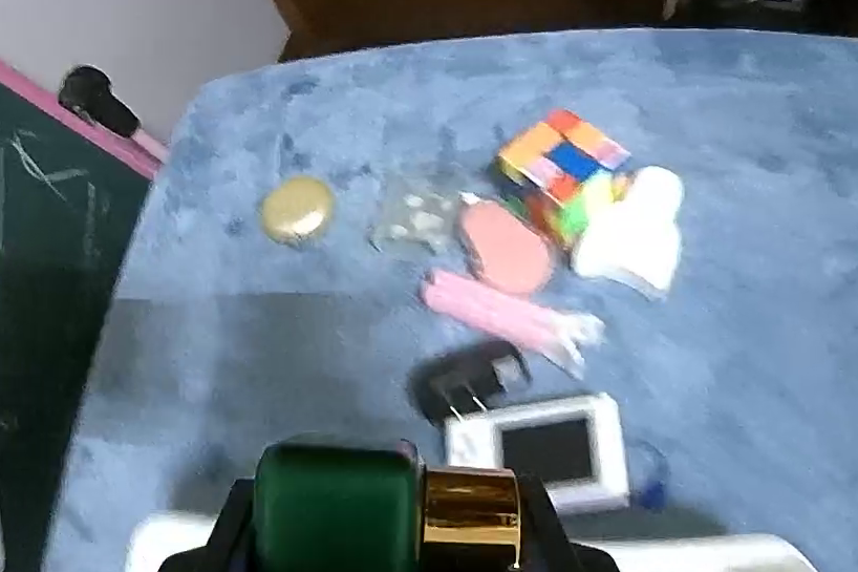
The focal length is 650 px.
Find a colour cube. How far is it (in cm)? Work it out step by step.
Location: (563, 165)
Opposite edges: (524, 133), (601, 208)
Apparent size = √((601 − 524)² + (208 − 133)²) = 107 px
True size ≈ 6.3 cm
Depth = focal length × true size / apparent size = 650 × 6.3 / 107 = 38.3 cm
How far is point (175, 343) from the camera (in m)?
0.44
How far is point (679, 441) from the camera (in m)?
0.32
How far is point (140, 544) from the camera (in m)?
0.28
